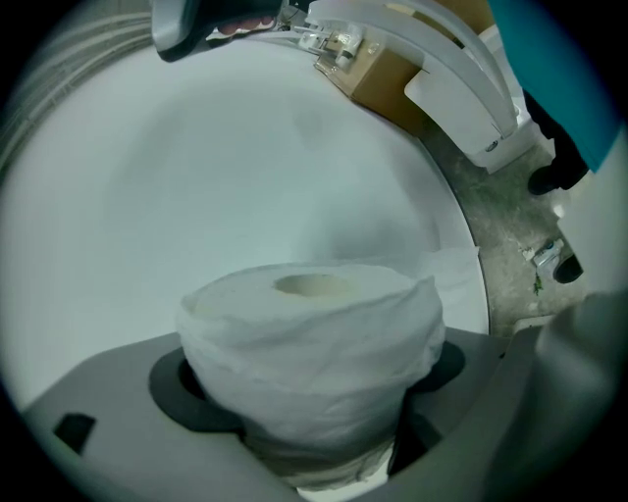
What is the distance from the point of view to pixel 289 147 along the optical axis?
228 millimetres

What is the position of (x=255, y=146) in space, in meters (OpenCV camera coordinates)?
(-0.099, -0.175, 0.209)

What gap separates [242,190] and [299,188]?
0.080m

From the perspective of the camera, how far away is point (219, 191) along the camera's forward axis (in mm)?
169

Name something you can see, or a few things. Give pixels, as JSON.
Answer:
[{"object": "white toilet paper roll", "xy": [311, 337]}]

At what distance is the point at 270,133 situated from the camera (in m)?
0.228

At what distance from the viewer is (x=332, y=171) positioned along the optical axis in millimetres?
234

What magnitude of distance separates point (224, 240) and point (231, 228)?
0.054 feet

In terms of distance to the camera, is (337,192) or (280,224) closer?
(280,224)

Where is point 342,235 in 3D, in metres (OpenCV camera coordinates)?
(0.039, -0.020, 0.201)

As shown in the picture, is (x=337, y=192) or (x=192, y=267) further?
(x=337, y=192)

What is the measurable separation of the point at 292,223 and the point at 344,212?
8.1 cm

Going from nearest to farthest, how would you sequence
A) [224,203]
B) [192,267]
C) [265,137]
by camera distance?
[192,267]
[224,203]
[265,137]

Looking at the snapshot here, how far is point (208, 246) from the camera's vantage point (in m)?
0.147

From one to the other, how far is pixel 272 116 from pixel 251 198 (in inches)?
9.26

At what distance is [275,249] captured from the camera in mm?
168

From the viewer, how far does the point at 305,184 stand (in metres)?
0.210

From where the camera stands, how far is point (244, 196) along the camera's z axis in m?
0.178
